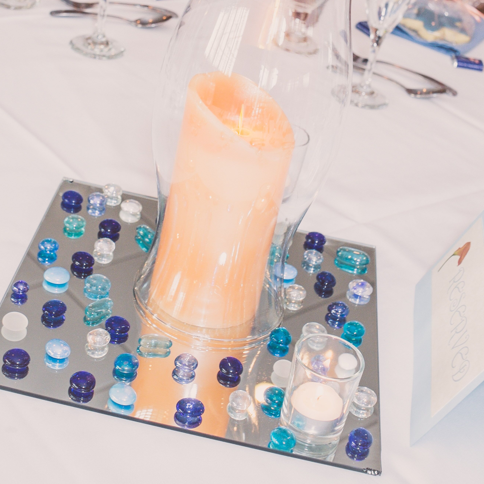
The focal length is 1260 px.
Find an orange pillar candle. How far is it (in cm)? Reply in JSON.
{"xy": [221, 204], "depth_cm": 70.9}
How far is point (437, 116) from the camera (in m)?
1.071
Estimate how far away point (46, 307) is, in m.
0.720
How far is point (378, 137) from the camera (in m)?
1.010
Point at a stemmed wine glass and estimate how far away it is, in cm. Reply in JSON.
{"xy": [387, 0], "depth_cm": 107.7}
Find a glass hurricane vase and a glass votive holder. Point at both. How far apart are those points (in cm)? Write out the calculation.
Glass hurricane vase: at (253, 91), depth ≈ 70.1 cm
Glass votive holder: at (320, 393), depth ≈ 68.8 cm
Offset across the image ≈ 16.9 cm
Depth offset = 70.1 - 68.8 = 1.3 cm
Total distance = √(offset across the image² + depth offset²) = √(16.9² + 1.3²) = 16.9 cm
